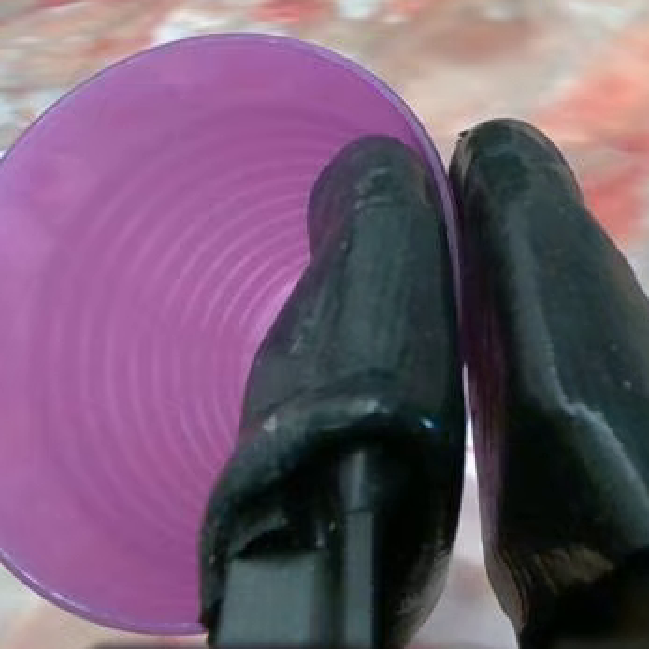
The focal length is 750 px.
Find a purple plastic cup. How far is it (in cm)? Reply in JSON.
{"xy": [129, 253], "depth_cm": 12.6}
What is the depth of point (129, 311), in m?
0.126
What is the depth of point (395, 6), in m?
0.479
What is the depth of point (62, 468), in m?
0.107
